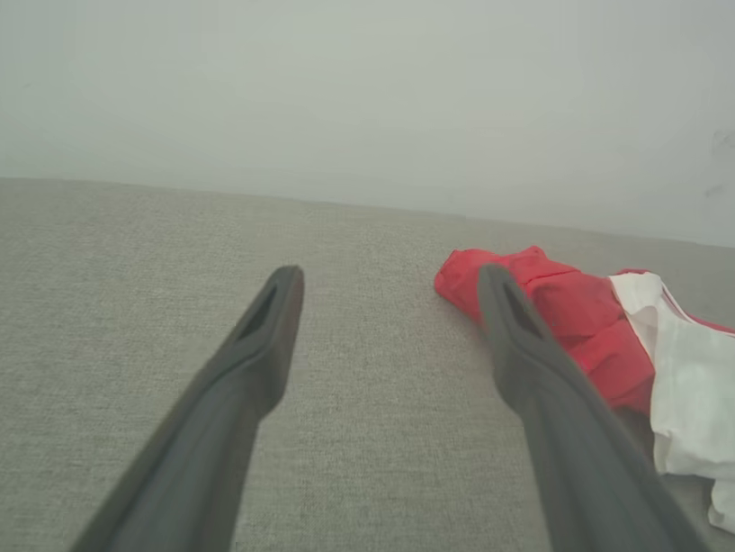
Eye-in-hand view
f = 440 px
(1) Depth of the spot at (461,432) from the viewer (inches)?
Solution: 9.4
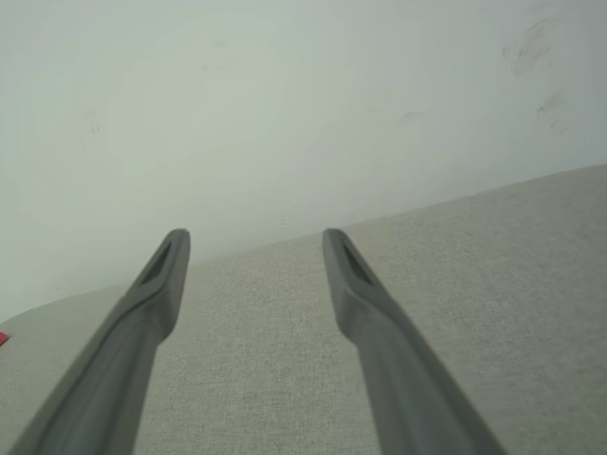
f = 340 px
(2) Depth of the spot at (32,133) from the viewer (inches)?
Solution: 23.9
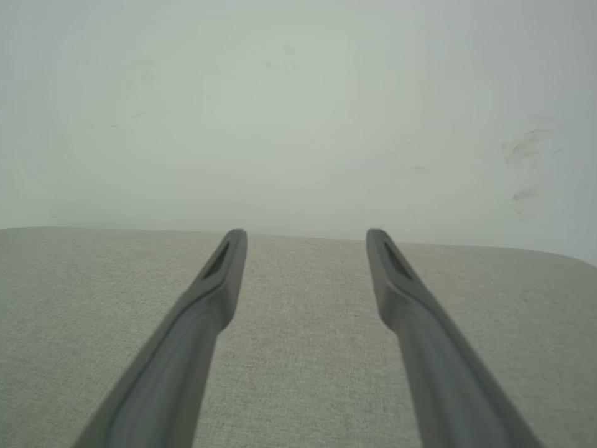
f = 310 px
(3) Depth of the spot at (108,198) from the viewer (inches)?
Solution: 29.6
